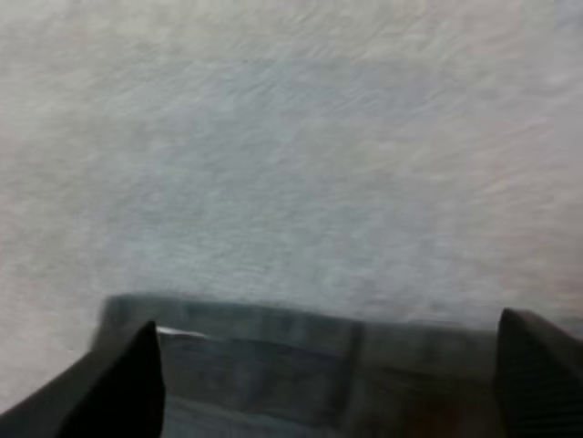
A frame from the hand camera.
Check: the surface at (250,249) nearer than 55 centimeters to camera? Yes.
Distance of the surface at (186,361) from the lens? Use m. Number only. 0.274
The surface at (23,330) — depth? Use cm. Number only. 32.1
